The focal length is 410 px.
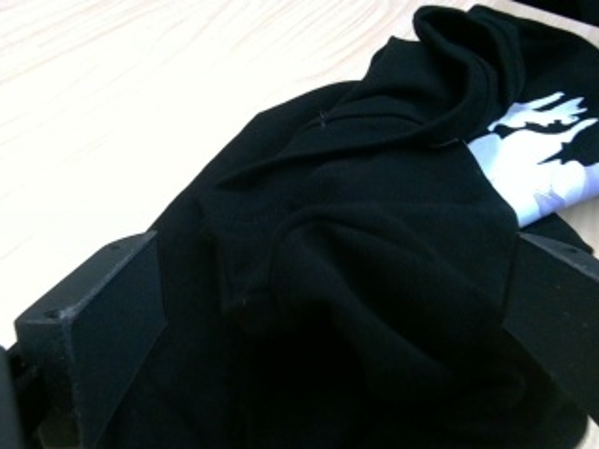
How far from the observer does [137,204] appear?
0.20 m

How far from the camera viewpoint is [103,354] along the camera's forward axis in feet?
0.23

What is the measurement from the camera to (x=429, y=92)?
7.01 inches

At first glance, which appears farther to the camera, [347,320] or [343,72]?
[343,72]

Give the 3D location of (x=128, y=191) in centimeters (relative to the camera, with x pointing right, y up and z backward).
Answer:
(-8.7, 1.7, -20.4)

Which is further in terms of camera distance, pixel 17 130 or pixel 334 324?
pixel 17 130

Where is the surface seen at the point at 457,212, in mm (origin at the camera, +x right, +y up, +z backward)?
(47, 4, -121)

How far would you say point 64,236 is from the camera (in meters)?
0.18

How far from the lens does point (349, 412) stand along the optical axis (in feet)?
0.41

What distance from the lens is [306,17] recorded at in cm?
32.9

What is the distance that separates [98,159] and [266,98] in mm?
107

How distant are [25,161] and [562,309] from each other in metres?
0.24

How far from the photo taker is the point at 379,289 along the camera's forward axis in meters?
0.11

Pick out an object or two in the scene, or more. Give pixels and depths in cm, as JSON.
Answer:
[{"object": "black cloth", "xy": [369, 232], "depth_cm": 11.7}]

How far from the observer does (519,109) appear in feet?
0.64

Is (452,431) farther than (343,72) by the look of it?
No

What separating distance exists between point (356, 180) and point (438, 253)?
0.04 meters
